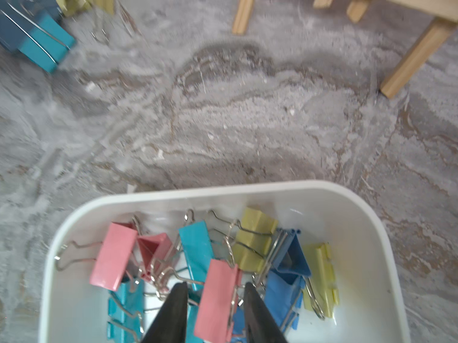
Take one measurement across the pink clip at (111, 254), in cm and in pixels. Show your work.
Actual size ≈ 2.7 cm
Opposite edges: (99, 250), (128, 260)
Size in the image = √((128 - 99)² + (260 - 250)²) = 31 px
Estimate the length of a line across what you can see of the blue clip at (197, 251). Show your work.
Actual size ≈ 2.4 cm
Opposite edges: (185, 255), (212, 248)
Size in the image = √((212 - 185)² + (255 - 248)²) = 28 px
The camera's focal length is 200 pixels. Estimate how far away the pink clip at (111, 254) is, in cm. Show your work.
Distance from the camera = focal length × actual size / size in the image = 200 × 2.7 / 31 = 17.4 cm
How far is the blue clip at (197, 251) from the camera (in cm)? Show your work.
Distance from the camera = focal length × actual size / size in the image = 200 × 2.4 / 28 = 17.1 cm
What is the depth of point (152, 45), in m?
0.252
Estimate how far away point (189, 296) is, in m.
0.170
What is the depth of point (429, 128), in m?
0.220
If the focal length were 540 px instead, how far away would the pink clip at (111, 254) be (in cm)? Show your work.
Distance from the camera = focal length × actual size / size in the image = 540 × 2.7 / 31 = 47.0 cm
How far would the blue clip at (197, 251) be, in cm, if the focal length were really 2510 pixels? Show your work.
Distance from the camera = focal length × actual size / size in the image = 2510 × 2.4 / 28 = 215.1 cm
